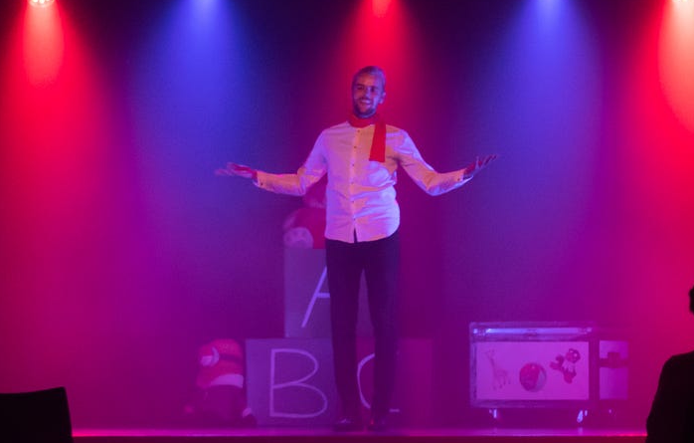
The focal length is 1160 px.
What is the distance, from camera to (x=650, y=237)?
25.4 ft

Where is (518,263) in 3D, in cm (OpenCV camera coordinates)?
(116, 28, 781)

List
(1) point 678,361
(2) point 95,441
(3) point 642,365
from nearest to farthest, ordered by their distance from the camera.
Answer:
(1) point 678,361, (2) point 95,441, (3) point 642,365

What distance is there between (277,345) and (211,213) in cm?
145

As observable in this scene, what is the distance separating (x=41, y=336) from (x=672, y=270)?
13.8 feet

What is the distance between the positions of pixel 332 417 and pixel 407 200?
172 centimetres

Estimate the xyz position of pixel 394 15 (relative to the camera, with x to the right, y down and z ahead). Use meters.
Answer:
(0.32, -1.38, 7.77)

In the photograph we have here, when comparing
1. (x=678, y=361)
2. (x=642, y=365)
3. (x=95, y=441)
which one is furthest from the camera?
(x=642, y=365)

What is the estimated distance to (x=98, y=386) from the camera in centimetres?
773

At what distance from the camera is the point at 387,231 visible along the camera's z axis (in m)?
6.70

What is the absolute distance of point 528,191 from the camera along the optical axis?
782 centimetres

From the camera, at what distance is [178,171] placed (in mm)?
7851

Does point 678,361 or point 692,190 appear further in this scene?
point 692,190

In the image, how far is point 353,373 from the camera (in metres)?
6.71

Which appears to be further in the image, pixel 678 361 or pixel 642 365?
pixel 642 365

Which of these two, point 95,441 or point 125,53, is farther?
point 125,53

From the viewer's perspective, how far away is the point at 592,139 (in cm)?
777

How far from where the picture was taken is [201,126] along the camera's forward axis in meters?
7.87

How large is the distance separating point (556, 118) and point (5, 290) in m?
3.84

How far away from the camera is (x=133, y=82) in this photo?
782 cm

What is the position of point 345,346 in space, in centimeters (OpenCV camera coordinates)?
(-1, 72, 669)

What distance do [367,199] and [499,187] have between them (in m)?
1.43

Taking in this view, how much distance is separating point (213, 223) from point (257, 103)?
87 centimetres
